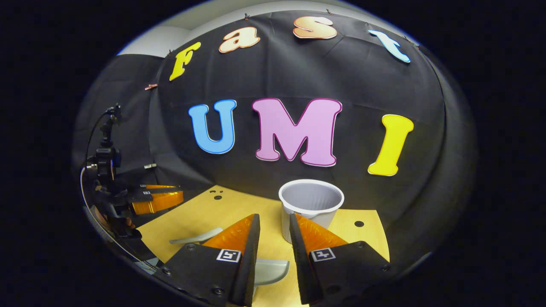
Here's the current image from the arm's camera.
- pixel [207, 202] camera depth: 69cm.
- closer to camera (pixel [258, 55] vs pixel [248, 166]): Pixel [258, 55].
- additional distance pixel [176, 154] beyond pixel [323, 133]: 19cm.
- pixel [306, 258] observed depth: 6cm.
